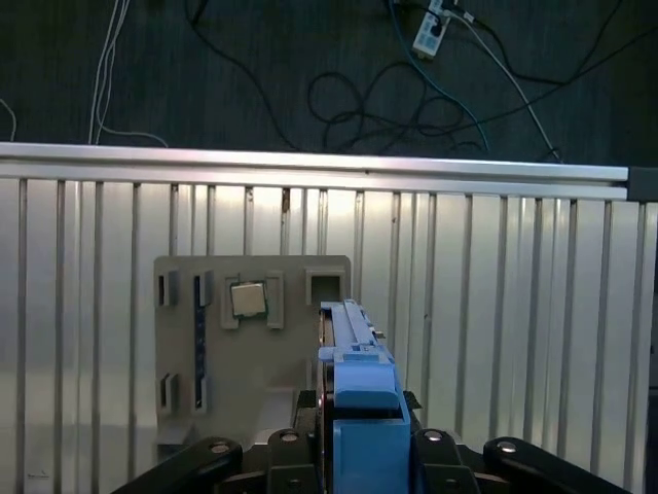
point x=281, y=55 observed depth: 49.8 in
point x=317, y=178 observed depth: 17.4 in
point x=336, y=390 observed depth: 4.6 in
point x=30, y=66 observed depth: 49.1 in
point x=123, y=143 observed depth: 49.5 in
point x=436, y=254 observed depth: 17.6 in
